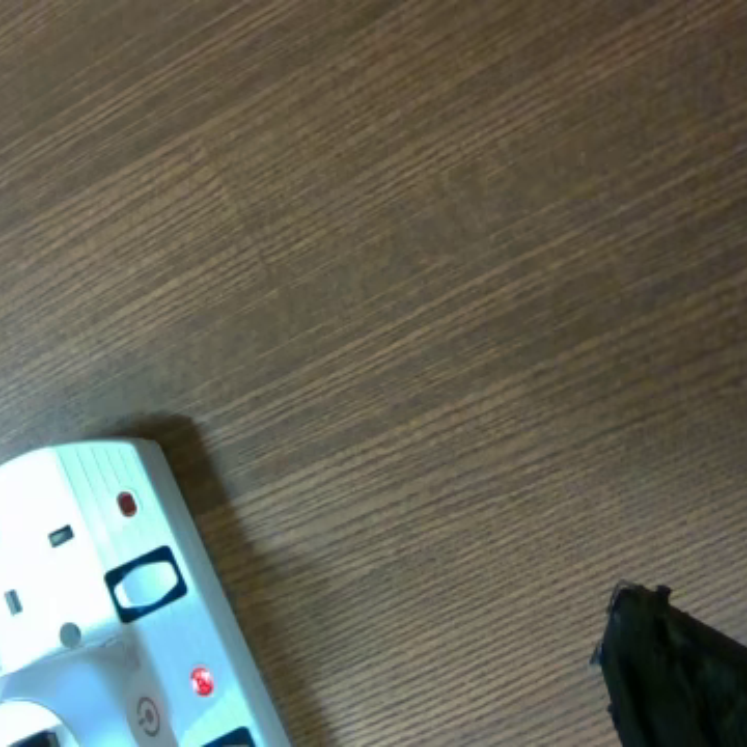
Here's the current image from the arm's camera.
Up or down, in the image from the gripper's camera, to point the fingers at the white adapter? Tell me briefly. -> Down in the wrist-cam view.
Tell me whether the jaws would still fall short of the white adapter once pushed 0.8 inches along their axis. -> yes
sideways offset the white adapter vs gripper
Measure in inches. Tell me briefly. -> Just about 1.5 inches to the left.
